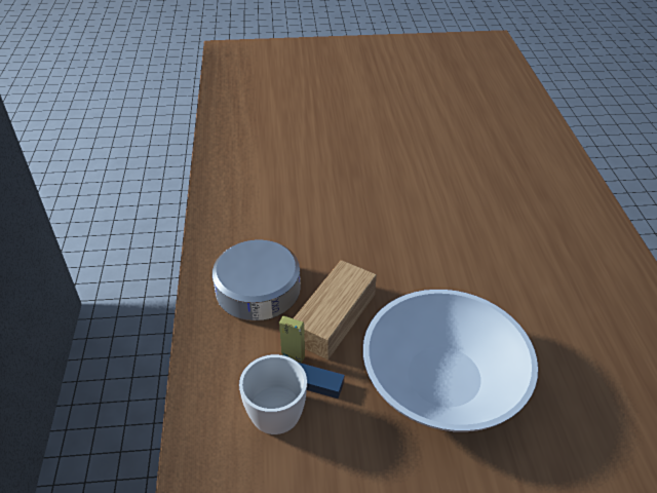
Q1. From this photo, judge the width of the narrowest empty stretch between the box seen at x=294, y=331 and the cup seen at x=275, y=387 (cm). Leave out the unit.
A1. 2.7

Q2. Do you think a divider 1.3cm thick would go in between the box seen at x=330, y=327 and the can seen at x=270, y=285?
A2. Yes.

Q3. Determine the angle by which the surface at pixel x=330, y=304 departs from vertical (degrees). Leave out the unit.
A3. 90

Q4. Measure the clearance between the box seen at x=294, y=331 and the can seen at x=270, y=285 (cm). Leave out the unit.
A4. 3.8

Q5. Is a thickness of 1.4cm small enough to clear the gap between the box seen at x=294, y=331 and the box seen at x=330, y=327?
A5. No.

